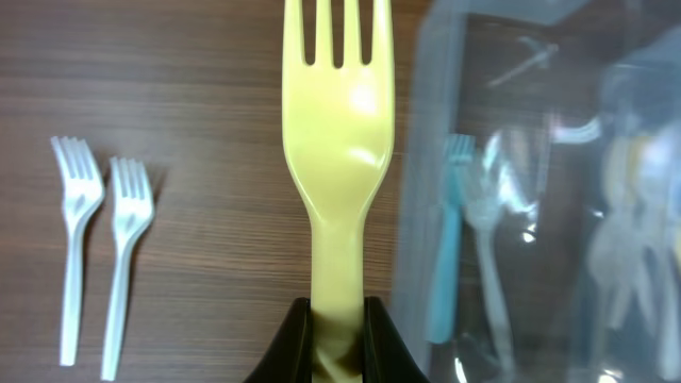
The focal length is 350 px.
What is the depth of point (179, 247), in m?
0.26
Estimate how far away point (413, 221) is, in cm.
27.1
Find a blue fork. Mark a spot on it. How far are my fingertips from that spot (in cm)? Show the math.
Where the fingertips would meet: pixel (337, 314), depth ~ 9.5 cm
Blue fork: pixel (460, 143), depth ~ 27.3 cm
Ahead = object depth - fingertip depth = 27.3 - 9.5 = 17.8 cm
Right of the fingertips ~ 9.5 cm
Down from the fingertips ~ -7.3 cm
Total distance = sqrt(ahead**2 + right**2 + down**2) = sqrt(17.8**2 + 9.5**2 + (-7.3)**2) = 21.5 cm
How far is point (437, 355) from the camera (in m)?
0.28
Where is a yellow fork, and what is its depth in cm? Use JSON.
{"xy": [336, 99], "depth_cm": 11.6}
